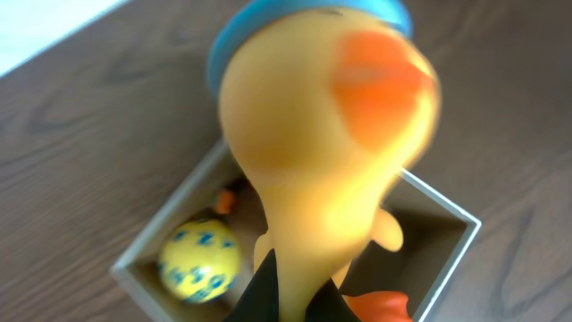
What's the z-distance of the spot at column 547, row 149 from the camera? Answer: Depth: 306 mm.
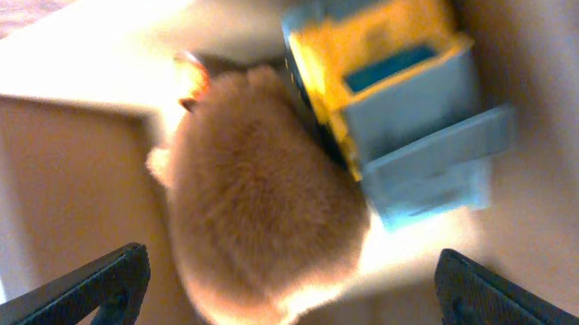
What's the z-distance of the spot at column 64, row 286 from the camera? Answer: Depth: 65 mm.
